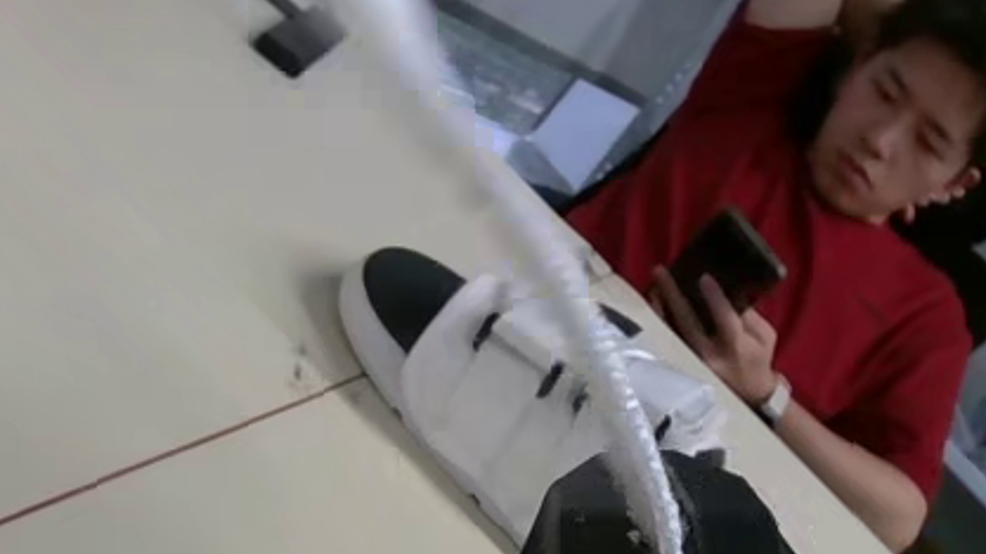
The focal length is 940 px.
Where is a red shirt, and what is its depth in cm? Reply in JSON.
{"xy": [873, 342], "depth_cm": 94.3}
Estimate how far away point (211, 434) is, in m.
0.27
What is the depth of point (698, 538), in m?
0.07
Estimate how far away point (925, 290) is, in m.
0.96
